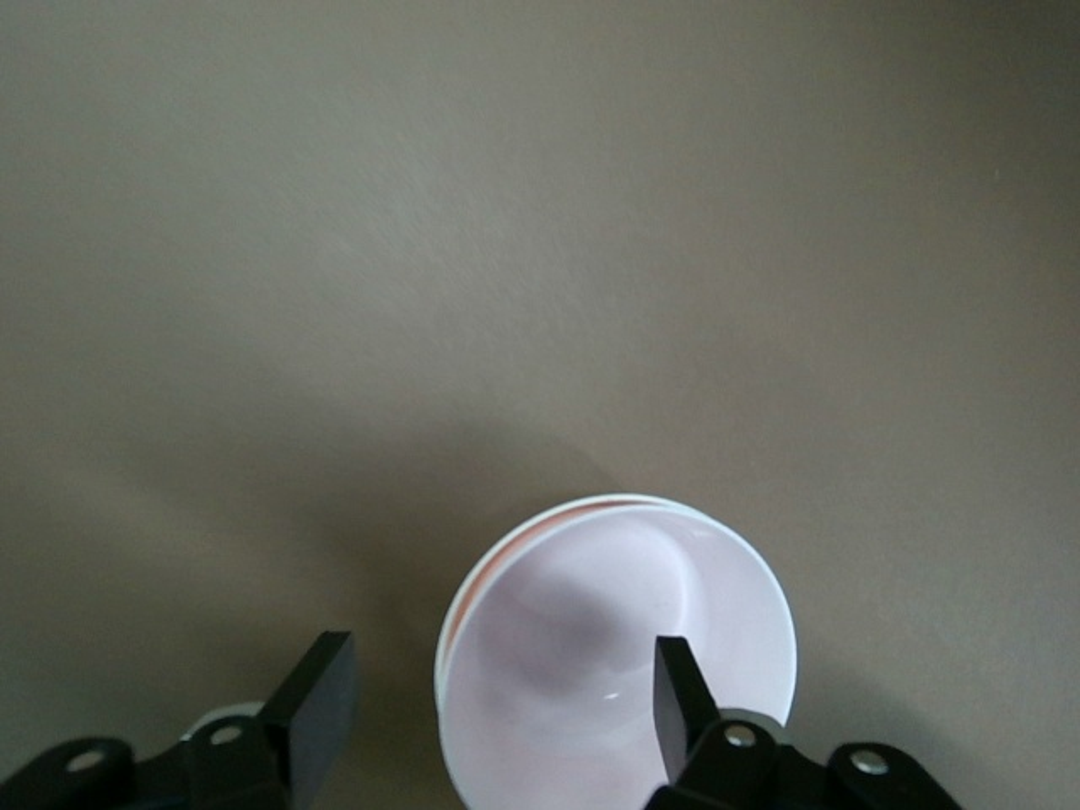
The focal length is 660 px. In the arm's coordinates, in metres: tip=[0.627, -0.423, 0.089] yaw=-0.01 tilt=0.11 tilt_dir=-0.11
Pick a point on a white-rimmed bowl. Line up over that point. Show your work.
White-rimmed bowl: at (454, 628)
Going straight down, the gripper lands at: (496, 587)
Offset right in the picture ≈ -0.015 m
Offset up in the picture ≈ -0.015 m
Picture right, in the arm's axes = (cos(yaw), sin(yaw)) = (cos(-0.01), sin(-0.01)) = (1.000, -0.010)
Picture up, in the arm's axes = (-sin(yaw), cos(yaw)) = (0.010, 1.000)
Move = offset right · picture right + offset up · picture up = -0.015 · (1.000, -0.010) + (-0.015) · (0.010, 1.000) = (-0.015, -0.015) m
Target = tip + move = (0.627, -0.423) + (-0.015, -0.015) = (0.612, -0.438) m
Length of the move = √((-0.015)² + (-0.015)²) = 0.021 m
Lined up to begin with (within 0.02 m)? 0.021 ≥ 0.02, so no
